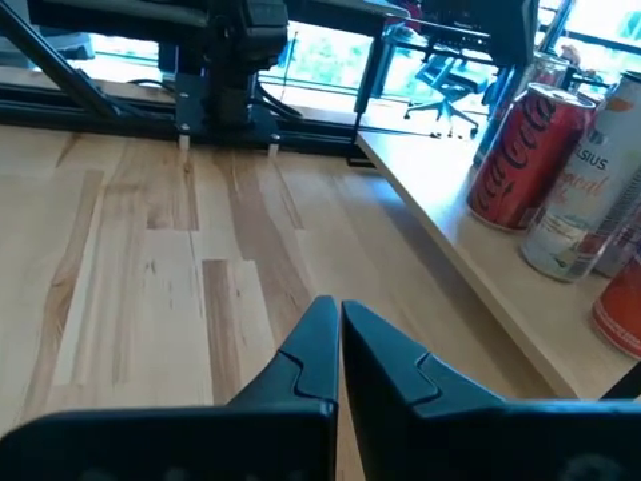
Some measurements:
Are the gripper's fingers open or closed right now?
The gripper looks closed, with its two finger tips together.

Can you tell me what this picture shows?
A black two-fingered gripper points over a light wooden tabletop, with drink cans on a wooden surface to the right, black metal equipment at the back, and an office chair near bright windows beyond.

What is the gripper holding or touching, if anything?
Nothing that can be seen

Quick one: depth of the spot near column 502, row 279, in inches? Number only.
13.6

